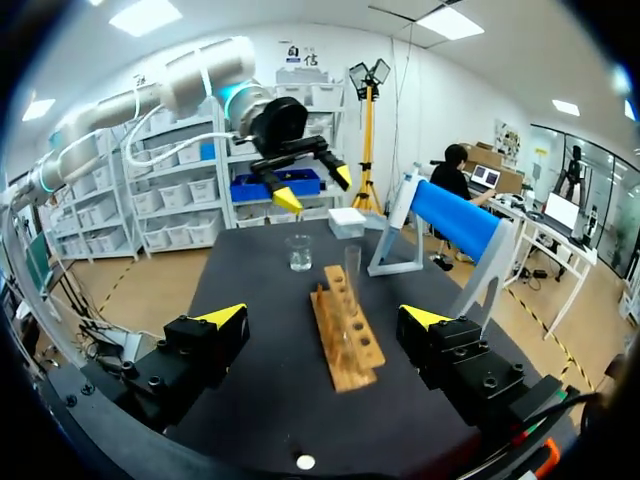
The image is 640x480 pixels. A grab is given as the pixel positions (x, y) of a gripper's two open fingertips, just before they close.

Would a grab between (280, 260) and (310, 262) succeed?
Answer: No

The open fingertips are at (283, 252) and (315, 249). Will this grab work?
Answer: Yes

